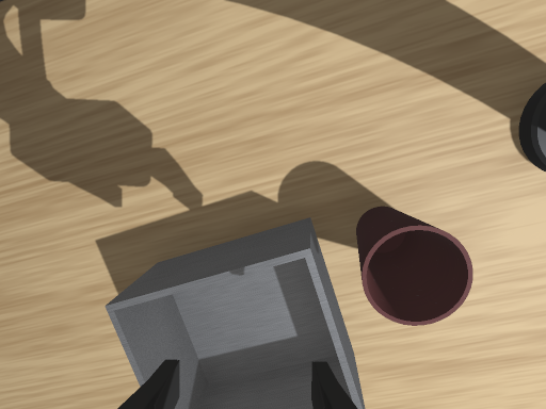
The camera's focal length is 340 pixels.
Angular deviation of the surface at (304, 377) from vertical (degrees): 0 degrees
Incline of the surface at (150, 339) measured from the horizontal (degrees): 90 degrees
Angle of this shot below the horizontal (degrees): 77 degrees
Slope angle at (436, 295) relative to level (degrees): 85 degrees
